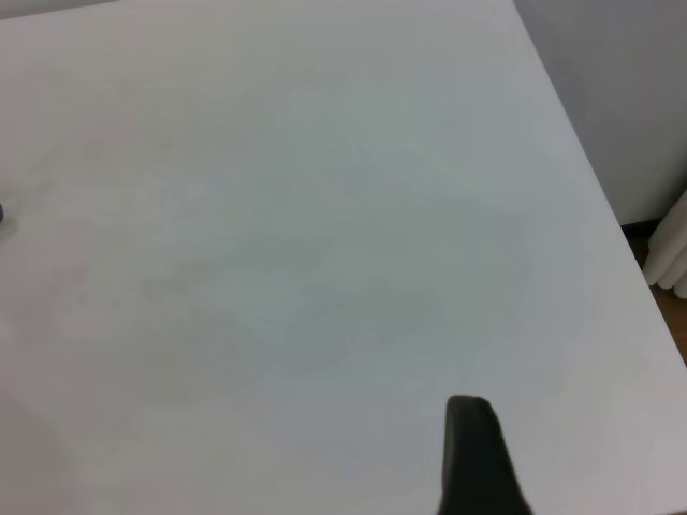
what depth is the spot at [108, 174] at 583 millimeters from the camera.
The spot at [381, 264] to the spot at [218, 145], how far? Around 192 millimeters, point to point.
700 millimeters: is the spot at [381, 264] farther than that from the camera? no
